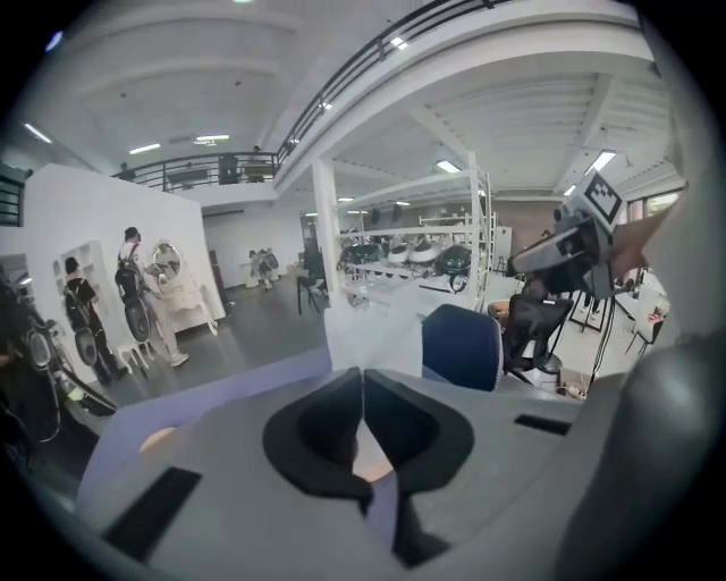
In camera coordinates, pixel (452, 210) has a depth of 18 feet.
Depth-wise, of pixel (214, 319) and pixel (216, 242), the nearer is pixel (214, 319).
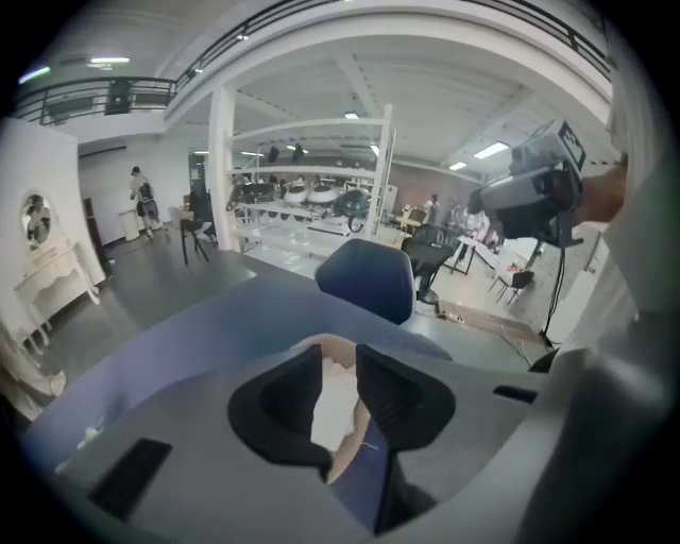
In camera coordinates, pixel (375, 308) has a depth of 2 feet.
Depth-wise, of pixel (435, 174) and pixel (262, 289), the nearer is pixel (262, 289).
